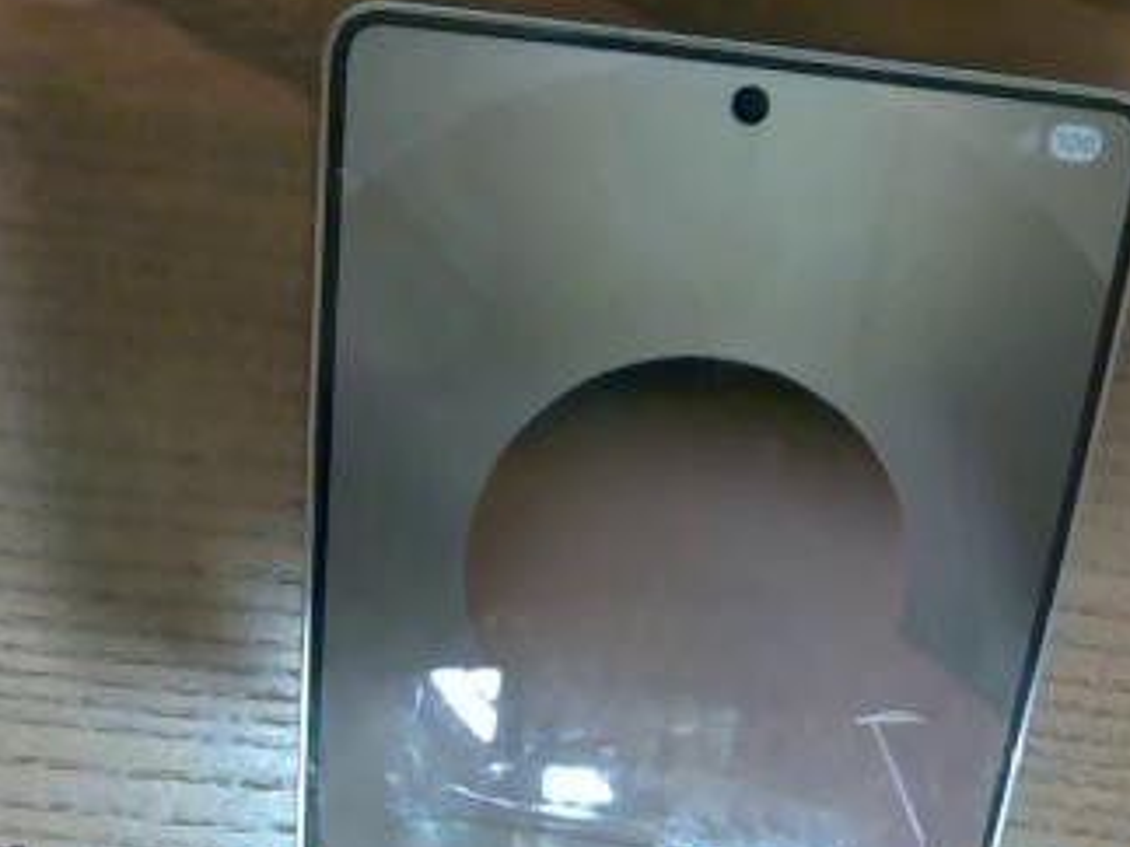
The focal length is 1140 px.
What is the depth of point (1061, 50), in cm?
11.2
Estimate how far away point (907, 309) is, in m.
0.115
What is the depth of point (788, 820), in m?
0.133
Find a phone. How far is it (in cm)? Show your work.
Location: (729, 271)
Edges: (311, 573), (1049, 605)
Span in the image = sqrt((1049 - 311)**2 + (605 - 573)**2) = 739 px
True span ~ 8.1 cm
Distance = focal length * true span / span in the image = 1140 * 8.1 / 739 = 12.5 cm
